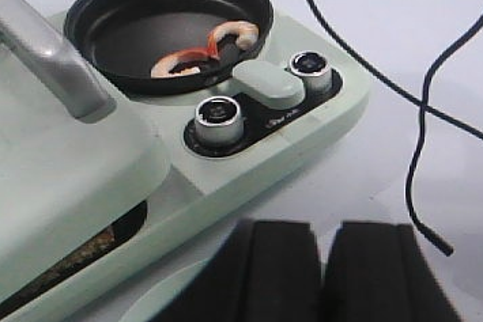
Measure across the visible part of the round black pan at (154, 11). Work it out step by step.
Real size ≈ 16.3 cm
Edges: (64, 29), (270, 29)
Size in the image = 270 - 64 = 206 px
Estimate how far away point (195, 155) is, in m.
0.46
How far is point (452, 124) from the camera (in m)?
0.57
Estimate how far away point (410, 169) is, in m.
0.53
